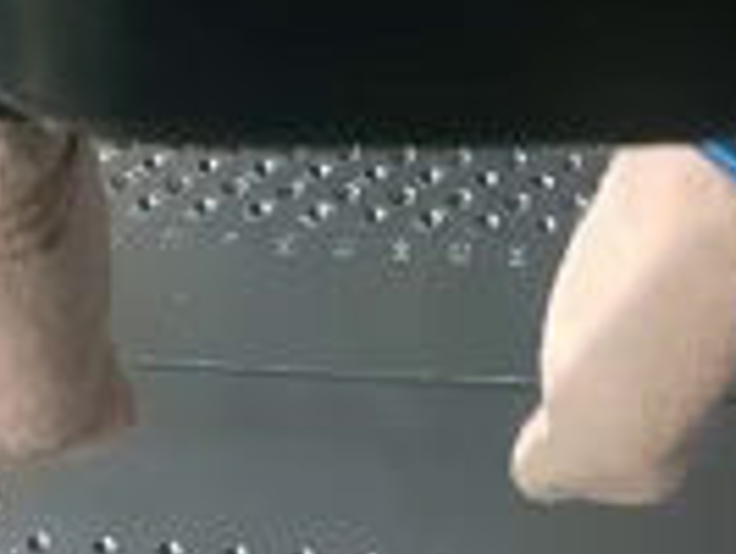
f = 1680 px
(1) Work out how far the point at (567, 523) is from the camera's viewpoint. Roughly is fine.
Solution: 51 centimeters.
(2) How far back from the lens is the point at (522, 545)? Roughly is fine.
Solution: 51 centimeters.
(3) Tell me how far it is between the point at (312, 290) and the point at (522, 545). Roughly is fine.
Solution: 12 centimeters.
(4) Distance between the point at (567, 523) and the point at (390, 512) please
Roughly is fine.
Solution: 5 centimeters.
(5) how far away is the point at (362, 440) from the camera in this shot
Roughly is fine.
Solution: 53 centimeters.
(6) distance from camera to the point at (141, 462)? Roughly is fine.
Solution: 52 centimeters.
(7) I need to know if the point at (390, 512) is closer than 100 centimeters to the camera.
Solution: Yep.
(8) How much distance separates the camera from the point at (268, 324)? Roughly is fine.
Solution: 56 centimeters.
